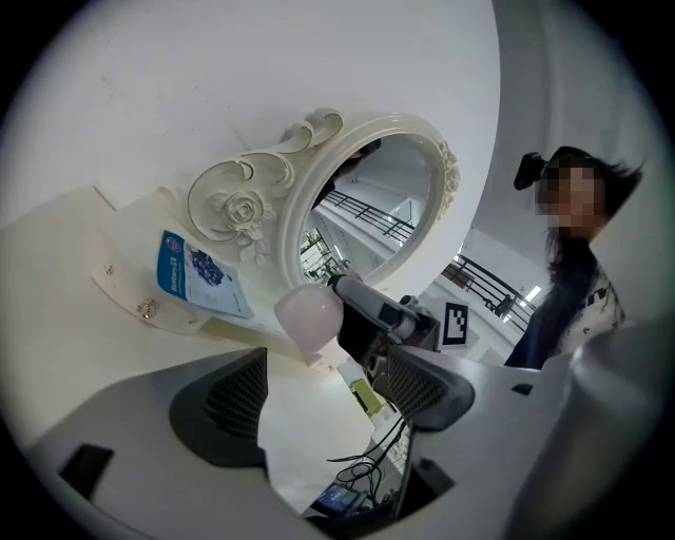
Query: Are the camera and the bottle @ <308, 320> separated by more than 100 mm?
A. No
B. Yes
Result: B
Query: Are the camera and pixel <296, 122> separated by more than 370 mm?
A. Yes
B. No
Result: B
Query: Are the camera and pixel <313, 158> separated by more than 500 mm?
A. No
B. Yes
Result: A
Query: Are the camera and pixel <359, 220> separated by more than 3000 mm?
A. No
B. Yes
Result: B
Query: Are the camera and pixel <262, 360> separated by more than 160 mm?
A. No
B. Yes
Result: A
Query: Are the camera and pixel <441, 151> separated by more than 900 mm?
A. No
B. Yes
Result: A
